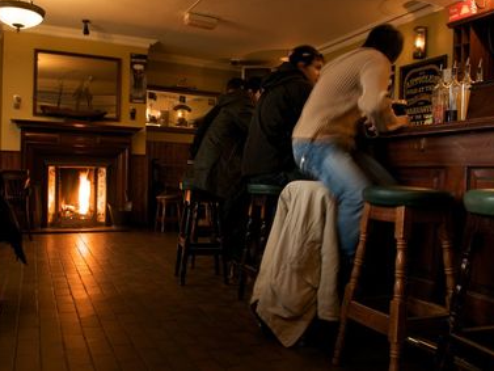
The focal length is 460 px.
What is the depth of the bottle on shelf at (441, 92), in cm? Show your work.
Edge pixels: (443, 69), (437, 124)
Real size ≈ 28.2 cm
Size in the image = √((443 - 437)² + (124 - 69)²) = 55 px
Depth = focal length · real size / size in the image = 460 · 28.2 / 55 = 235.9 cm
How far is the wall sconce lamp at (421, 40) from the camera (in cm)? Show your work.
Edge pixels: (421, 26), (419, 59)
Real size ≈ 37.2 cm
Size in the image = √((421 - 419)² + (59 - 26)²) = 33 px
Depth = focal length · real size / size in the image = 460 · 37.2 / 33 = 518.5 cm
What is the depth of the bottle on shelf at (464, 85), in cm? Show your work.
Edge pixels: (470, 58), (459, 120)
Real size ≈ 30.7 cm
Size in the image = √((470 - 459)² + (120 - 58)²) = 63 px
Depth = focal length · real size / size in the image = 460 · 30.7 / 63 = 224.2 cm
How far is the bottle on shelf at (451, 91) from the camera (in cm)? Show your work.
Edge pixels: (451, 67), (451, 121)
Real size ≈ 26.6 cm
Size in the image = 121 - 67 = 54 px
Depth = focal length · real size / size in the image = 460 · 26.6 / 54 = 226.6 cm
